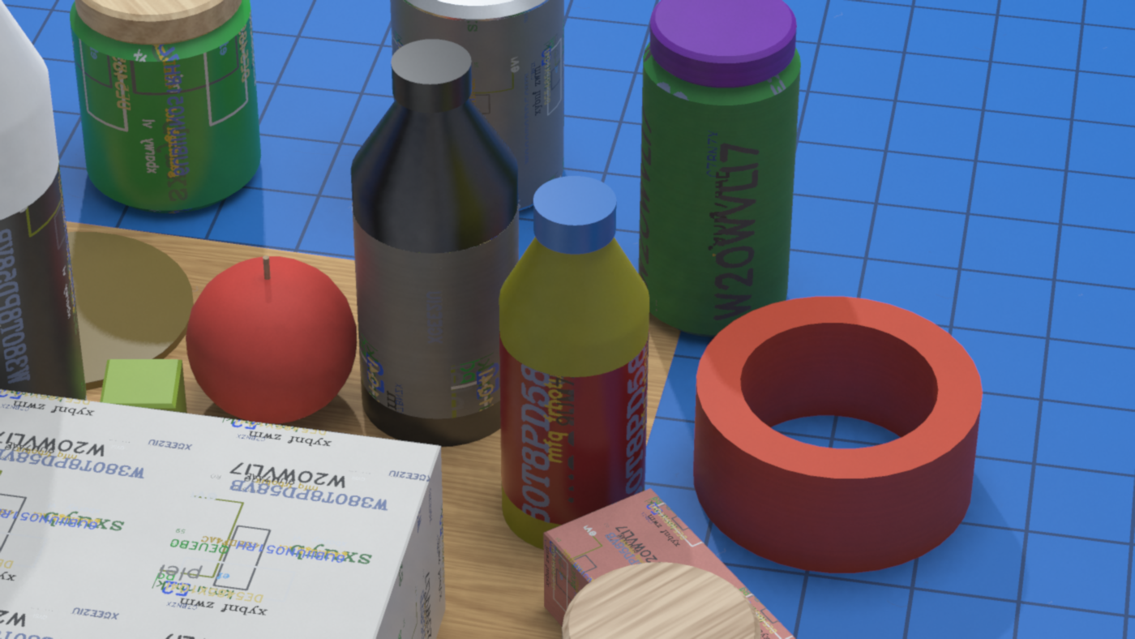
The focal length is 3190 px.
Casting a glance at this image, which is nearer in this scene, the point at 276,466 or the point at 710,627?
the point at 710,627

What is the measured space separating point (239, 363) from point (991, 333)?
1.038 ft

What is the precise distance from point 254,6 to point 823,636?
1.615 ft

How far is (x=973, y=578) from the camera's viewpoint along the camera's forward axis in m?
1.212

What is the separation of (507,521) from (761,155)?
0.178 meters

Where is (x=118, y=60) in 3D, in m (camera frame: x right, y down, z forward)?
(-0.188, -0.109, 1.337)

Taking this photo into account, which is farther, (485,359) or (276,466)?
(485,359)

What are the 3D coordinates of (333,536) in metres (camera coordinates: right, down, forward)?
(-0.081, 0.075, 1.107)

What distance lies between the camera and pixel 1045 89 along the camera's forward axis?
4.815 feet

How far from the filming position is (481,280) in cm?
122.4

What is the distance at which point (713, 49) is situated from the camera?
1239mm

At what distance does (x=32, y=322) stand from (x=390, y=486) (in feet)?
0.500

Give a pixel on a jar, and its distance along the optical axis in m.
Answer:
[717,160], 1.261 m

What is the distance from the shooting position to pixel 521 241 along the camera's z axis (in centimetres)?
137.6

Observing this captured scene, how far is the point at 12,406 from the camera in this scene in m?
1.161

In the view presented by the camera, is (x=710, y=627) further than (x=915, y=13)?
No

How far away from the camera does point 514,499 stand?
1.218 metres

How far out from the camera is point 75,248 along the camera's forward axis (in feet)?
4.475
